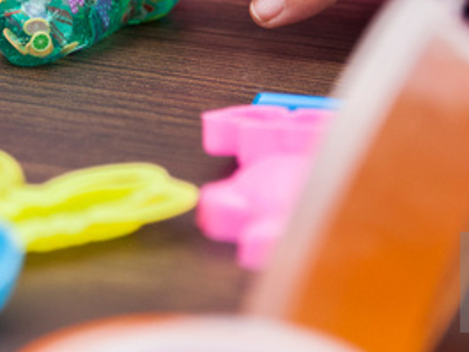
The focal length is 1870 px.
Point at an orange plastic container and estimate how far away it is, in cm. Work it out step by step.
Pixel: (397, 181)
Endpoints: (340, 336), (457, 0)
Size in pixels = √((457 − 340)² + (336 − 0)²) = 356 px
True size ≈ 6.0 cm
Depth = focal length × true size / size in pixels = 1870 × 6.0 / 356 = 31.5 cm
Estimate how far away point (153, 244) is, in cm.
36.2
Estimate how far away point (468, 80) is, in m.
0.322
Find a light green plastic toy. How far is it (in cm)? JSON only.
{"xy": [55, 197], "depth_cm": 36.4}
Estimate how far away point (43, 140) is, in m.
0.406
